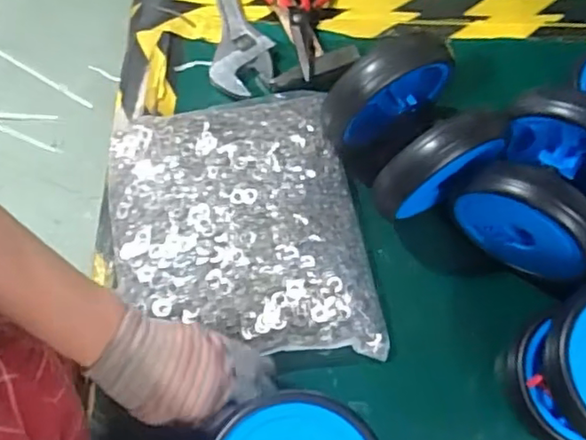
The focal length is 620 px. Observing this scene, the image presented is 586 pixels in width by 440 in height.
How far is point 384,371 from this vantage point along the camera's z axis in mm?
574

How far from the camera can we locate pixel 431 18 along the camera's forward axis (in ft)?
2.265

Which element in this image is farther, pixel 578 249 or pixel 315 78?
pixel 315 78

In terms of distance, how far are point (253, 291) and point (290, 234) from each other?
0.060 meters

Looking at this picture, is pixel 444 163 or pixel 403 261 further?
pixel 403 261

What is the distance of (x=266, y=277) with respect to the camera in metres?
0.525

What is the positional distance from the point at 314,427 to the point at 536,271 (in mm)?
260

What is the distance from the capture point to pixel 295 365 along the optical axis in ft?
1.807

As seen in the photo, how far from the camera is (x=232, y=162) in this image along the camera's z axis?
0.568 meters

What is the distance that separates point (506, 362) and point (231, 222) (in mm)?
288

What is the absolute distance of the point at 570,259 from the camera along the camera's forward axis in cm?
51.9

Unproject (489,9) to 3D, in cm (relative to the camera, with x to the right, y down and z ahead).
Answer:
(22.1, -23.7, 69.3)

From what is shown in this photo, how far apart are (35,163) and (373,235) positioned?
40.18 inches

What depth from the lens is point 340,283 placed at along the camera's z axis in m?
0.541

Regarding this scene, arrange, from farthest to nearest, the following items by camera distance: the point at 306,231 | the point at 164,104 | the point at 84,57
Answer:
the point at 84,57 → the point at 164,104 → the point at 306,231

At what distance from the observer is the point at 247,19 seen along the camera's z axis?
0.687 meters

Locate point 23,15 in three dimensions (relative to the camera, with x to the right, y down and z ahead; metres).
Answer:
(-0.655, -0.497, 1.496)

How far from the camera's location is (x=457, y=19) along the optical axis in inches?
27.08

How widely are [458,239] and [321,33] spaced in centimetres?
27.1

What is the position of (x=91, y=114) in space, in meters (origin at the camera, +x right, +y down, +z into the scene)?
(-0.462, -0.242, 1.414)

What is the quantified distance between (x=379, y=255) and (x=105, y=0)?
4.028ft

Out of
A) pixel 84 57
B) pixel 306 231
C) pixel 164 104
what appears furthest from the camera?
pixel 84 57
